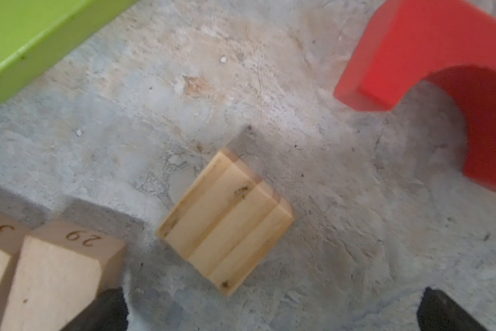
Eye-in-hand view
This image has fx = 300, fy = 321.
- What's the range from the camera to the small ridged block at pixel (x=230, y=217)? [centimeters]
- Looks like 8.8 cm.
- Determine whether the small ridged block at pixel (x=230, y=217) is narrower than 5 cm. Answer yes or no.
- yes
